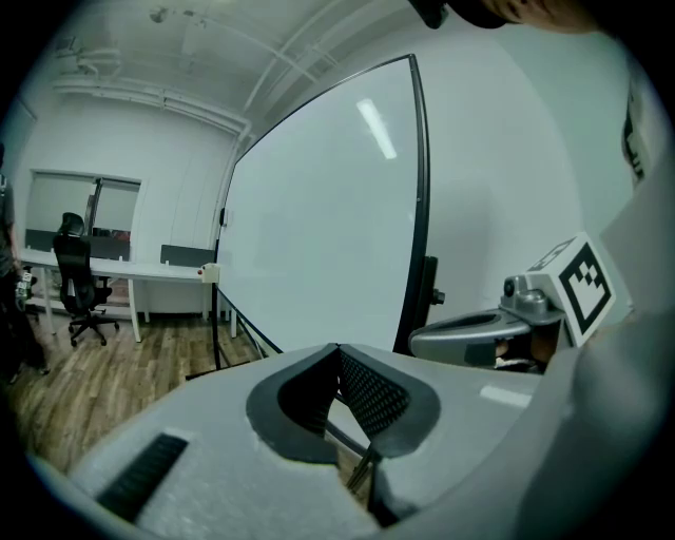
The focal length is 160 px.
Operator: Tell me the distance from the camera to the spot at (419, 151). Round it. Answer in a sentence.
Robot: In this image, the depth of the spot at (419, 151) is roughly 23 cm.
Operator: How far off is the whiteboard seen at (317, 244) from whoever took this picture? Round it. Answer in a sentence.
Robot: From the lens, the whiteboard seen at (317, 244) is about 36 cm away.
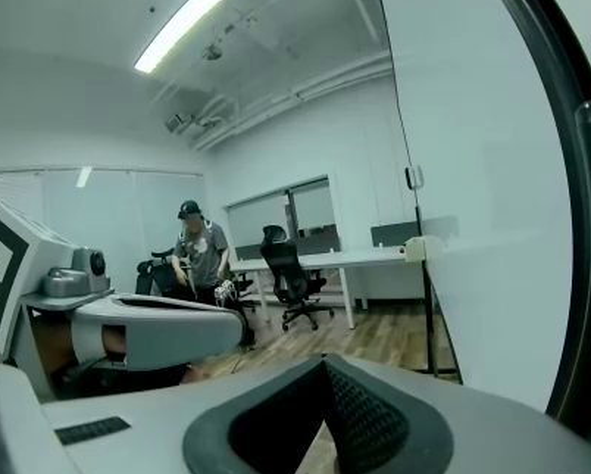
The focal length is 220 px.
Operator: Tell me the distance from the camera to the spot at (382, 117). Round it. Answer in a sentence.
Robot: In this image, the depth of the spot at (382, 117) is roughly 236 cm.
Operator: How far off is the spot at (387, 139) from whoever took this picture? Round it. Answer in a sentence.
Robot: From the lens, the spot at (387, 139) is about 236 cm away.
